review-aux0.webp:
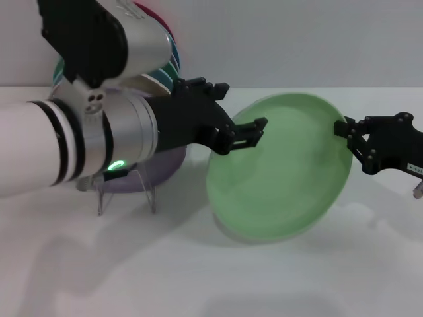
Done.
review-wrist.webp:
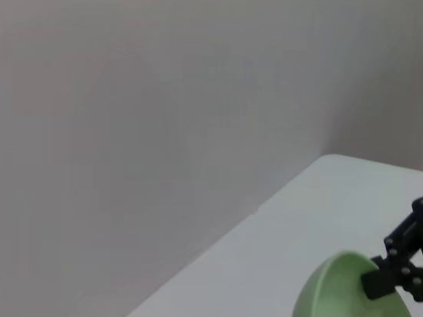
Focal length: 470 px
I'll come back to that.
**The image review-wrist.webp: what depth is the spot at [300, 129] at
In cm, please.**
approximately 88.0 cm

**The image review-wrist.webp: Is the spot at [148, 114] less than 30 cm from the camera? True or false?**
false

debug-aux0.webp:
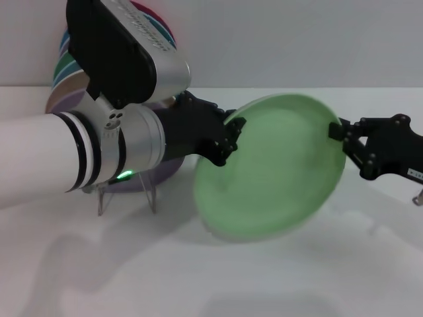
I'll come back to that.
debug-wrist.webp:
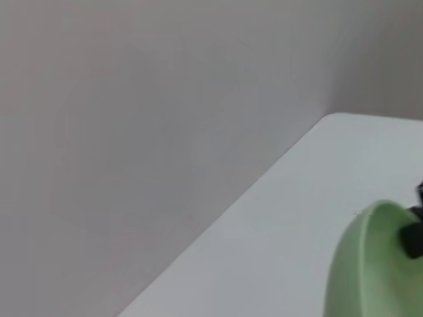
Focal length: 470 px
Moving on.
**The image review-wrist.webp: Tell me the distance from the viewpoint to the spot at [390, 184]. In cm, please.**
approximately 85.1 cm

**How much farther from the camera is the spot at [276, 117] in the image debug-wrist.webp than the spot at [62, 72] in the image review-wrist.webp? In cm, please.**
24.6 cm

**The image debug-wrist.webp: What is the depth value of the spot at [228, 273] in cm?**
approximately 56.8 cm

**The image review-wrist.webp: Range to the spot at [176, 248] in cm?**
approximately 68.2 cm

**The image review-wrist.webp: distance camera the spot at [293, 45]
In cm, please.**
approximately 79.6 cm

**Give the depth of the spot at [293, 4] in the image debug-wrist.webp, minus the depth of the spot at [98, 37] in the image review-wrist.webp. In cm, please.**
19.6 cm

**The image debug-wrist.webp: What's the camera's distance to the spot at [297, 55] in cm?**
approximately 74.1 cm

